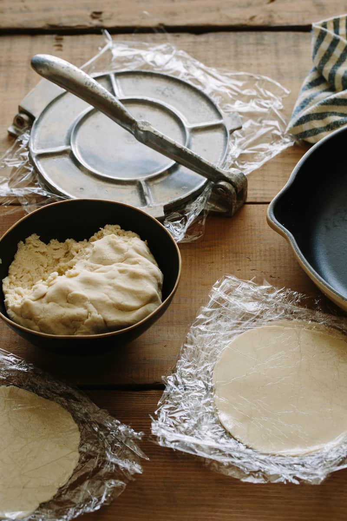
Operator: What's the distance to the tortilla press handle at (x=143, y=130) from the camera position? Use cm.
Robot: The tortilla press handle at (x=143, y=130) sits about 76.9 centimeters away.
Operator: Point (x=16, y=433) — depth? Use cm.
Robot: Approximately 64.6 centimeters.
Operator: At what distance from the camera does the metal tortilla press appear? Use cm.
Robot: It's roughly 82.4 centimeters from the lens.
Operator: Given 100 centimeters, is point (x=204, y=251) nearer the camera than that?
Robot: yes
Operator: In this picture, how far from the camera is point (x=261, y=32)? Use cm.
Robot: 94.4 centimeters.
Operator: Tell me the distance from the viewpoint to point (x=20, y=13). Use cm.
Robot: About 96.3 centimeters from the camera.
